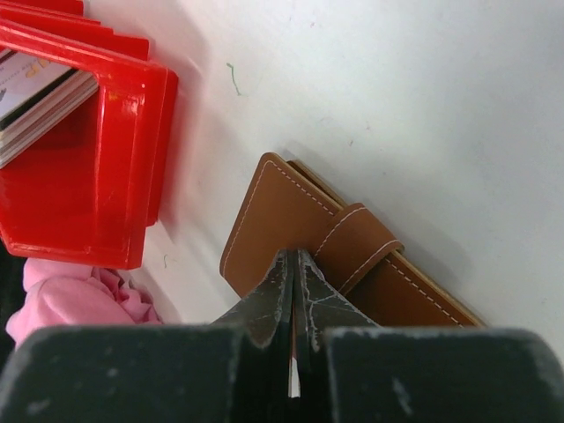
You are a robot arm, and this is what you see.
Operator: The spot at pixel (493,309) — depth?
(a) 11.2cm
(b) 24.6cm
(c) 54.1cm
Robot: (a)
Operator: depth from camera for the spot at pixel (263,85)
(a) 15.9cm
(b) 7.8cm
Robot: (a)
Operator: Depth estimate for the spot at pixel (1,269), please.
(a) 33.2cm
(b) 54.7cm
Robot: (a)
Operator: Okay, how far behind the spot at pixel (416,278) does the spot at pixel (214,224) sit?
(a) 7.8cm
(b) 4.5cm
(c) 2.6cm
Robot: (a)
Operator: Check which of the spot at pixel (498,260) and the spot at pixel (16,239) is farther from the camera.
(a) the spot at pixel (498,260)
(b) the spot at pixel (16,239)
Robot: (b)
Operator: how far between the spot at pixel (263,85) and the spot at pixel (416,278)
(a) 9.8cm
(b) 14.7cm
Robot: (a)
